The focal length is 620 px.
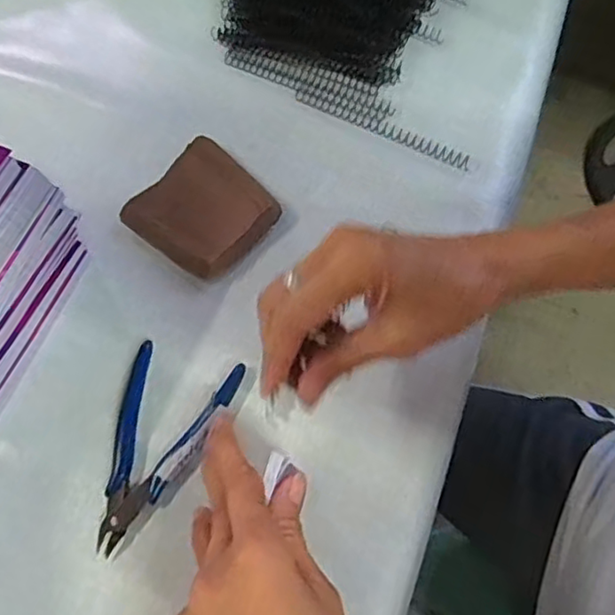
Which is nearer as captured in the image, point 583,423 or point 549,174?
point 583,423

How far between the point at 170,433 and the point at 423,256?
20.2 centimetres

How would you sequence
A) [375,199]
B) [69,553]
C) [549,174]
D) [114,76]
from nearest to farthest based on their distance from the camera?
[69,553]
[375,199]
[114,76]
[549,174]

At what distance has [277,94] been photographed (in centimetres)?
49.4

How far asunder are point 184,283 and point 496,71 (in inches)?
12.03

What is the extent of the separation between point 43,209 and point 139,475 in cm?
16.9

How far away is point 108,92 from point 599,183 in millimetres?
1164

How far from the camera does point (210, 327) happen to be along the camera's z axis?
425 millimetres

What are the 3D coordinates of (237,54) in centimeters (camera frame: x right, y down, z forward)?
(-6.1, -22.0, 50.7)

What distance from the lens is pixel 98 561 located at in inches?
15.01

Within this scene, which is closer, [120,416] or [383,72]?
[120,416]

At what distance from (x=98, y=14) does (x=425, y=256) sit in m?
0.435

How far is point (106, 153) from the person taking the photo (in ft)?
1.632

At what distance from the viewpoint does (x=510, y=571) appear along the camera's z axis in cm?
56.4

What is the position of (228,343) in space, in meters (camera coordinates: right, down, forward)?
(-0.053, 0.020, 0.420)

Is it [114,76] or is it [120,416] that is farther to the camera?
[114,76]

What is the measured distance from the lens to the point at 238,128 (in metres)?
0.488

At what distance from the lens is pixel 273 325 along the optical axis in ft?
1.002

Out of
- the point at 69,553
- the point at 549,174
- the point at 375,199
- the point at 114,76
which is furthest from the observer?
the point at 549,174

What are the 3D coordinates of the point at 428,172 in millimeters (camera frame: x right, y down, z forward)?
(91, -105, 464)

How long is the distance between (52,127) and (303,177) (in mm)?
227

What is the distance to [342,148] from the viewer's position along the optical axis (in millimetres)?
472

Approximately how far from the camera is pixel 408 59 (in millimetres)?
494
